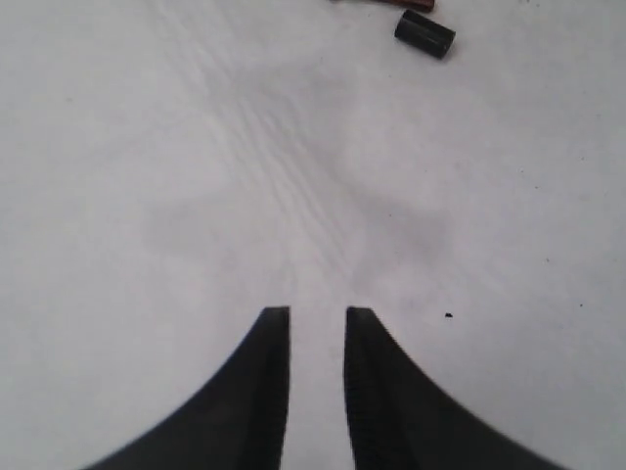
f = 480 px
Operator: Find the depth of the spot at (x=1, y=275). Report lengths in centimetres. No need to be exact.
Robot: Its depth is about 35 cm.
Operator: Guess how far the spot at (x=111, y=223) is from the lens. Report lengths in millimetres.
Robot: Somewhere near 356 mm.
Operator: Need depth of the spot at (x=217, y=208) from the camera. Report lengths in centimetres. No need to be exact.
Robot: Maybe 34 cm.
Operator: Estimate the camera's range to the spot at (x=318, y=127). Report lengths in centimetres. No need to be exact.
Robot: Roughly 32 cm from the viewpoint.
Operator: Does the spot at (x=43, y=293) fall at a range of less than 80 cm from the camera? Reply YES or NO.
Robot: YES
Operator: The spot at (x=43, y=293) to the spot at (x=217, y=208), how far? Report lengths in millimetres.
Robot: 133 mm
